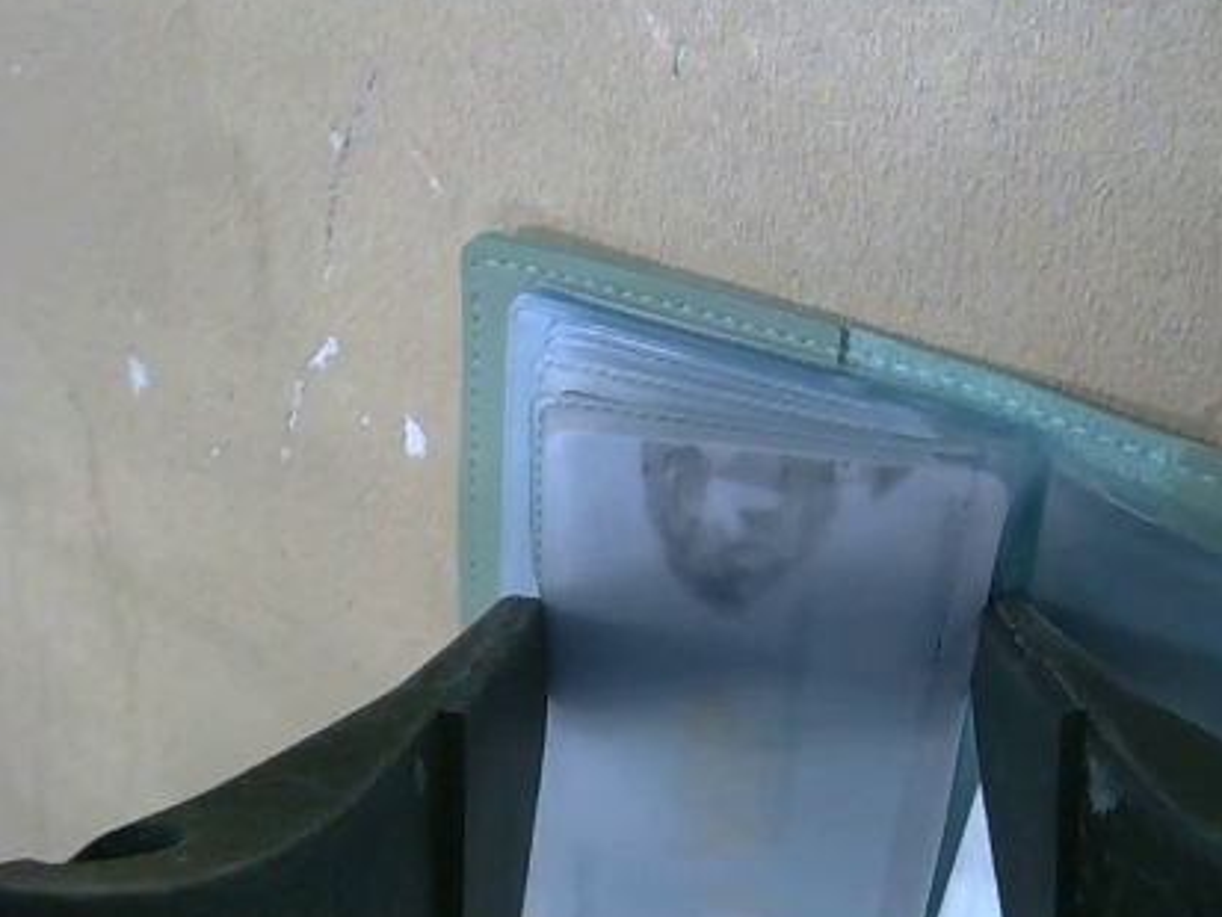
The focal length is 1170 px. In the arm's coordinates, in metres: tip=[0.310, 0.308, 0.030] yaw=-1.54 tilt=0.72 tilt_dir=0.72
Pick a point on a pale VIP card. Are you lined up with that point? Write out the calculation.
Pale VIP card: at (764, 607)
Going straight down, the gripper lands at: (765, 621)
Error right in the picture ≈ 0.002 m
Error up in the picture ≈ 0.005 m
Picture right, in the arm's axes = (cos(yaw), sin(yaw)) = (cos(-1.54), sin(-1.54)) = (0.031, -1.000)
Picture up, in the arm's axes = (-sin(yaw), cos(yaw)) = (1.000, 0.031)
Move = error right × picture right + error up × picture up = 0.002 × (0.031, -1.000) + 0.005 × (1.000, 0.031) = (0.005, -0.002) m
New position = tip + move = (0.310, 0.308) + (0.005, -0.002) = (0.315, 0.306) m
Length of the move = √(0.005² + (-0.002)²) = 0.005 m
Lined up (within 0.02 m)? 0.005 < 0.02, so yes
